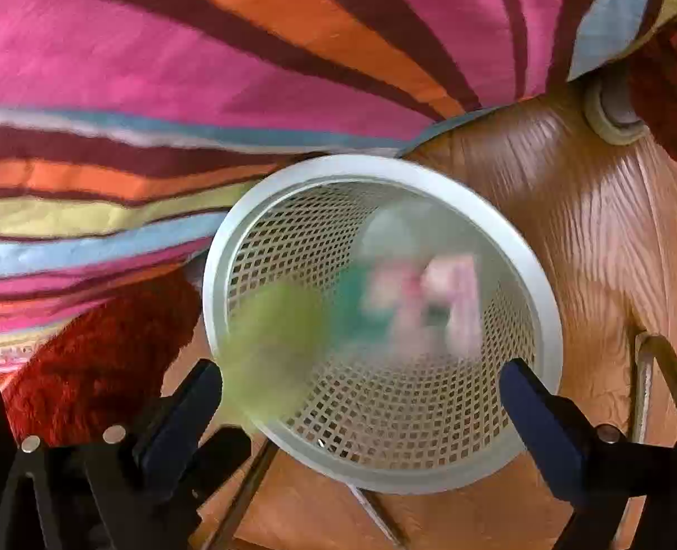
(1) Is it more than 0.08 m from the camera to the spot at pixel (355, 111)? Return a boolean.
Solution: True
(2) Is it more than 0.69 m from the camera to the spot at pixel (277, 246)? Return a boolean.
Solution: False
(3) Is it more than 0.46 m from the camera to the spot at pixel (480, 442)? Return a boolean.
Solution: False
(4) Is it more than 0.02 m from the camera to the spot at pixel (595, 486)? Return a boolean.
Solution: True
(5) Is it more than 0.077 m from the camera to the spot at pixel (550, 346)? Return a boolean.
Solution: True
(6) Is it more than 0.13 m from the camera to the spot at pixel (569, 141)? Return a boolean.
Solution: True
